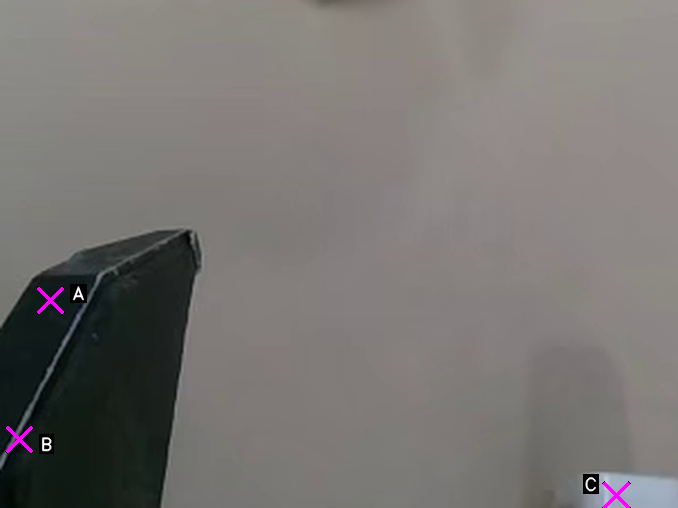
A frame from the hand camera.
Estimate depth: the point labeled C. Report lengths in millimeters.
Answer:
Approximately 176 mm.
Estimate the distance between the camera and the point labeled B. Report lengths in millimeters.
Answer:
Depth: 63 mm.
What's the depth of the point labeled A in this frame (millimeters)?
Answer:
Its depth is about 75 mm.
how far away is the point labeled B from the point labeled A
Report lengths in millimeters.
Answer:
I get 15 mm.
